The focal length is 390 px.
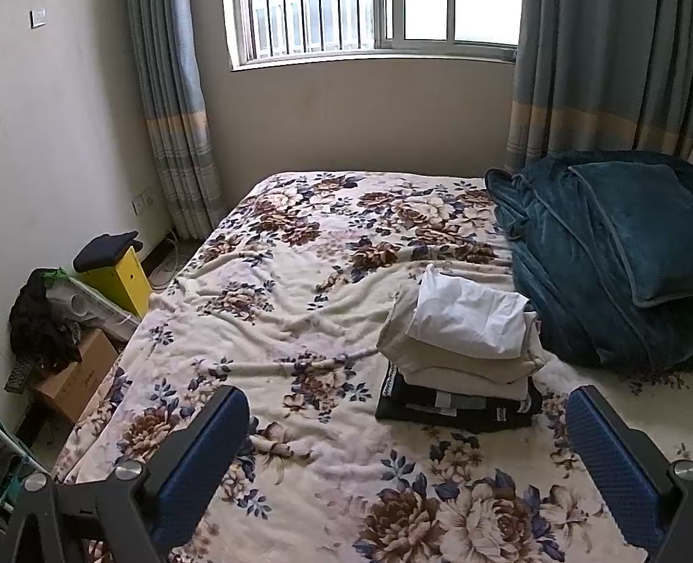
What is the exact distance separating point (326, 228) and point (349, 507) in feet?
2.67

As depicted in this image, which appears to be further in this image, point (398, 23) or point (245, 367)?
point (398, 23)

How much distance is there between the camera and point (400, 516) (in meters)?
0.53

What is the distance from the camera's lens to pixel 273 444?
646 millimetres

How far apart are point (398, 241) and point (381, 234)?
0.06 meters

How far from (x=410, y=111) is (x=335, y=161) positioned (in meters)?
0.41

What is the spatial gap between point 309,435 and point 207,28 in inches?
70.76

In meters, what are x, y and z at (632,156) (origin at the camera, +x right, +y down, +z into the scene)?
(0.927, -0.420, 0.969)

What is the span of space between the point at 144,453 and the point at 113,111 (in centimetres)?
166.8

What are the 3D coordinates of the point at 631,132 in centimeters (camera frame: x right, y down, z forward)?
(106.7, -57.7, 109.9)

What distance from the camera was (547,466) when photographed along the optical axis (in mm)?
552

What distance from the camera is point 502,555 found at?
0.45m

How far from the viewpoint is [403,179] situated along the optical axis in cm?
136.0

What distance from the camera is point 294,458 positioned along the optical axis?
62.6 cm

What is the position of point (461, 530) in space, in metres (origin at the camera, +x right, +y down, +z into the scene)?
(0.164, 0.393, 0.495)

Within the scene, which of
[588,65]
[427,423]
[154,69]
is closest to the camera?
[427,423]

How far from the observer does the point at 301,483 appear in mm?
589

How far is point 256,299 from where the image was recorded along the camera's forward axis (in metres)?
0.96

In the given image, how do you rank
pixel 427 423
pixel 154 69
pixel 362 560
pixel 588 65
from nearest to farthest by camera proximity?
pixel 362 560 → pixel 427 423 → pixel 588 65 → pixel 154 69

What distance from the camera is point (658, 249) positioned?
1.949 feet

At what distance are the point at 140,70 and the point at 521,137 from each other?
5.871 ft

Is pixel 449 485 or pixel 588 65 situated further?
pixel 588 65

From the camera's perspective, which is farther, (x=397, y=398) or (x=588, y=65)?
(x=588, y=65)
